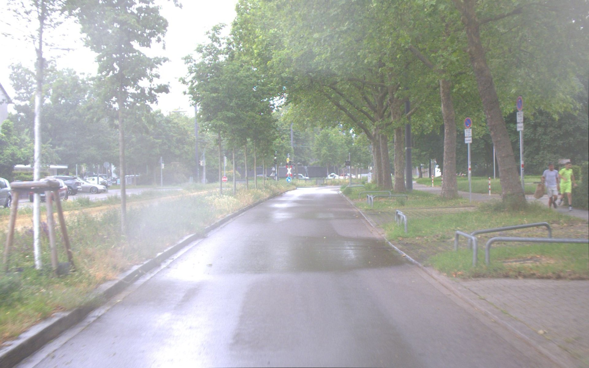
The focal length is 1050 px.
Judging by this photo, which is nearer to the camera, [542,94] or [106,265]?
[106,265]

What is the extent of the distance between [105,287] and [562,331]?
5.44 metres

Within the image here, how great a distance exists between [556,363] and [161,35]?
14.2 meters

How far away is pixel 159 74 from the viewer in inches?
839

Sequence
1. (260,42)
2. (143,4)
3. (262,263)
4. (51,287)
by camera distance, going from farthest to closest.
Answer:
(260,42), (143,4), (262,263), (51,287)

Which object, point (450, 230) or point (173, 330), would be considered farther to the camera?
point (450, 230)

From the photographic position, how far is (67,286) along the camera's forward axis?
12.2 metres

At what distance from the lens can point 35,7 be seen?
1281 cm

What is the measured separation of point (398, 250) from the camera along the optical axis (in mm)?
20672

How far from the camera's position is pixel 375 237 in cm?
2482

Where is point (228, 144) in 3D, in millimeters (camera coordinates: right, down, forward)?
(-2504, -1389, 41019)

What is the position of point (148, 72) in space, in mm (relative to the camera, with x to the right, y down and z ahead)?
(-2665, -1974, 19435)

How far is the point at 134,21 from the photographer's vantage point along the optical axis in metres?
18.8

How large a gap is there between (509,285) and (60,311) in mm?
6091

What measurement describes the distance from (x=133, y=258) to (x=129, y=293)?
2.87 meters

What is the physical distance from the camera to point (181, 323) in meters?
10.6

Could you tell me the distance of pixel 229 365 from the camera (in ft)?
27.2

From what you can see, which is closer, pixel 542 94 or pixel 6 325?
pixel 6 325

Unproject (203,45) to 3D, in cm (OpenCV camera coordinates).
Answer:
(-348, -522, 4098)

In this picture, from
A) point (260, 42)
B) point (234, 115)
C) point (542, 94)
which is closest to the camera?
point (542, 94)

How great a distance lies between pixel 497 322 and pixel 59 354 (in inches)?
177

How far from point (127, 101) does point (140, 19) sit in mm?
1972

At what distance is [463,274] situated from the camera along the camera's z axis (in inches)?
581
